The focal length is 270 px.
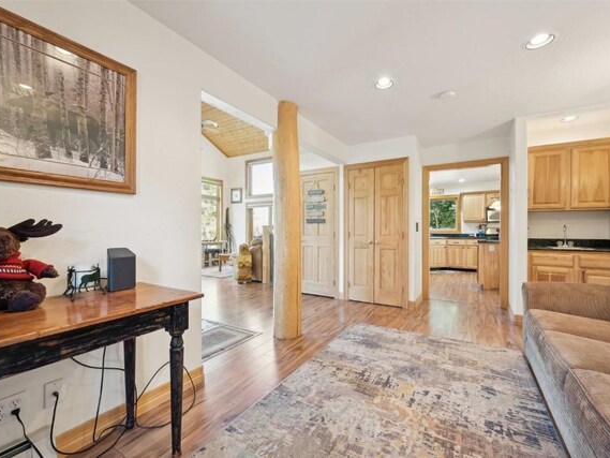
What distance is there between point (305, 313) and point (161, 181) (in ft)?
8.26

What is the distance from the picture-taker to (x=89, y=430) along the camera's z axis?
1.45m

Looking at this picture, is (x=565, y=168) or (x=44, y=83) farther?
(x=565, y=168)

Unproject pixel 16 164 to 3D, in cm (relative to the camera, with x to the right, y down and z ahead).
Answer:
(-127, -28, 123)

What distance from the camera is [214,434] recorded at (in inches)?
59.2

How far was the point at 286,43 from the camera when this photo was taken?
1.94m

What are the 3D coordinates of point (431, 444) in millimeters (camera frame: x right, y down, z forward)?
(668, 1134, 1395)

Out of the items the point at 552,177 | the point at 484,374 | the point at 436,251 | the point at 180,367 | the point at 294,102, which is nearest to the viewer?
the point at 180,367

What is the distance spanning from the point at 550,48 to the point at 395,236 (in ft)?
8.15

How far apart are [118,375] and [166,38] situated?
6.99 ft

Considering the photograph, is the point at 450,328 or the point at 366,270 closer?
the point at 450,328

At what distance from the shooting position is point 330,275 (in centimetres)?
441

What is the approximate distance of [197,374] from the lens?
1996mm

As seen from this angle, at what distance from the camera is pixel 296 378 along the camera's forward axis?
80.2 inches

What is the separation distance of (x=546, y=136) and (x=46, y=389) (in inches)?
214

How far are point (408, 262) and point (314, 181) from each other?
200 cm

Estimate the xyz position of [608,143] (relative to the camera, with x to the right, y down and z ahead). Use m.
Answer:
(3.63, -1.02, 3.10)

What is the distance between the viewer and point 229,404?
5.79 ft

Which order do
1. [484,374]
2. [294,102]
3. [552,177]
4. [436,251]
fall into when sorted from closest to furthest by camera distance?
[484,374], [294,102], [552,177], [436,251]

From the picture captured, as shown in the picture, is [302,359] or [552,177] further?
[552,177]

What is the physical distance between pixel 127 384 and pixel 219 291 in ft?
11.4

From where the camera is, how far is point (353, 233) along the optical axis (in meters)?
4.24

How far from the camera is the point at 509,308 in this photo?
3.48 metres
